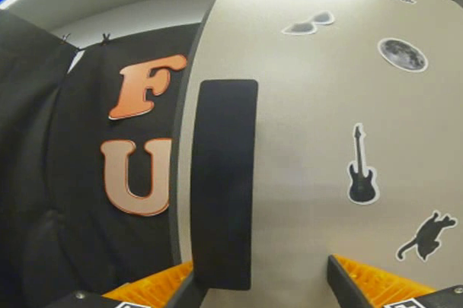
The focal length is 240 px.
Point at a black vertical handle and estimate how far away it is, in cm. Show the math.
Location: (222, 153)
Edge pixels: (190, 183), (252, 185)
Size in the image = sqrt((252 - 190)**2 + (185 - 183)**2) = 62 px
Real size ~ 3.1 cm
Distance from the camera = focal length * real size / size in the image = 240 * 3.1 / 62 = 12.0 cm
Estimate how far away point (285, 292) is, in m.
0.15
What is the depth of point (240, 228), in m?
0.12
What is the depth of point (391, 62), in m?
0.18
